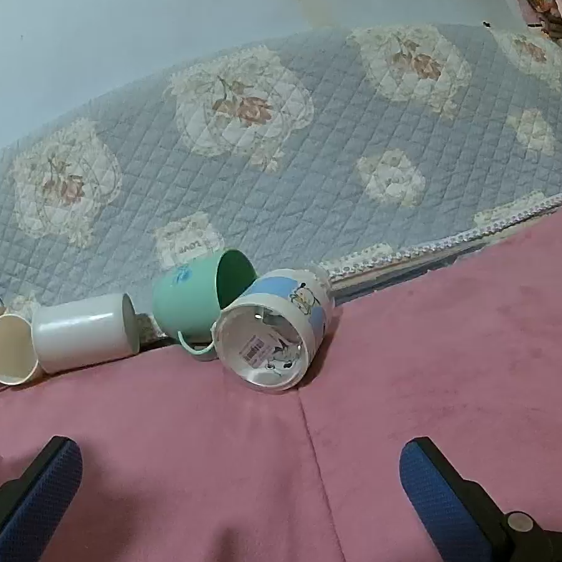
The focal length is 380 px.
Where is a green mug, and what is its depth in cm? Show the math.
Location: (191, 294)
Edge pixels: (175, 337), (221, 250)
Span in pixels = √((221 − 175)² + (337 − 250)²) = 98 px
Physical span ≈ 9.7 cm
Distance = focal length × physical span / span in pixels = 380 × 9.7 / 98 = 37.6 cm
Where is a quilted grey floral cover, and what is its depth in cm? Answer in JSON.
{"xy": [361, 151], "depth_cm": 46.8}
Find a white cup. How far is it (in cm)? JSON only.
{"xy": [87, 331], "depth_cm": 38.6}
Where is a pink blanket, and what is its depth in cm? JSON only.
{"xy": [243, 547], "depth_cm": 16.5}
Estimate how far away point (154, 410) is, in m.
0.295
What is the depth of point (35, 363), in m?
0.386
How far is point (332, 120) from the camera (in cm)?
46.6
